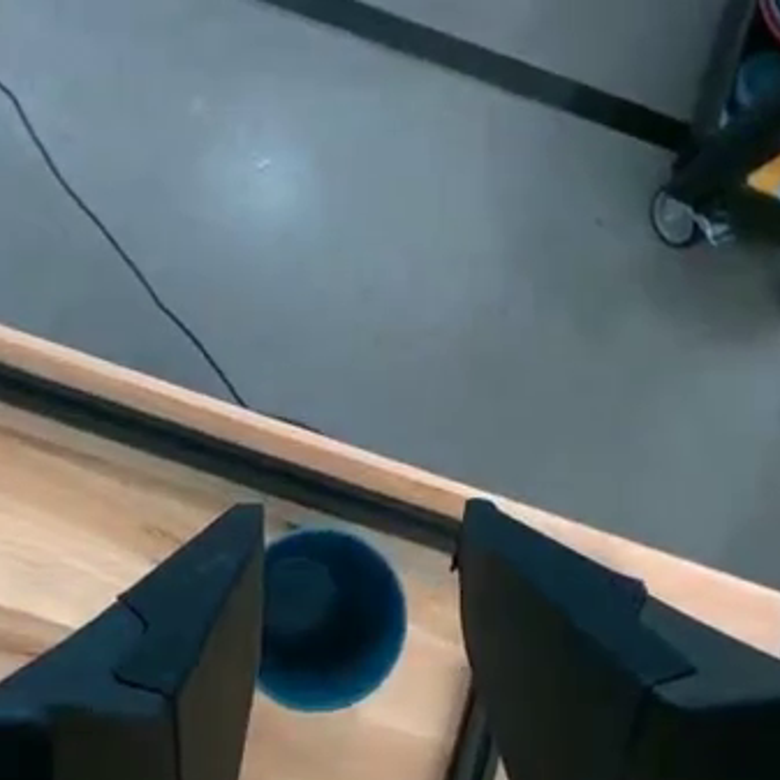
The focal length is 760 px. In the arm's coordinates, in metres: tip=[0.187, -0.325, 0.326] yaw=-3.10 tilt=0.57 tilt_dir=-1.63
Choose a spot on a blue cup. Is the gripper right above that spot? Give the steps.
Blue cup: at (332, 591)
Where the gripper would land: (290, 569)
Error right in the image ≈ 0.022 m
Error up in the image ≈ -0.012 m
Image right, in the arm's axes = (cos(yaw), sin(yaw)) = (cos(-3.10), sin(-3.10)) = (-0.999, -0.042)
Image up, in the arm's axes = (-sin(yaw), cos(yaw)) = (0.042, -0.999)
Move = error right × image right + error up × image up = 0.022 × (-0.999, -0.042) + (-0.012) × (0.042, -0.999) = (-0.022, 0.011) m
Target = tip + move = (0.187, -0.325) + (-0.022, 0.011) = (0.165, -0.314) m
Length of the move = √((-0.022)² + 0.011²) = 0.025 m
Lined up (within 0.02 m)? 0.025 ≥ 0.02, so no
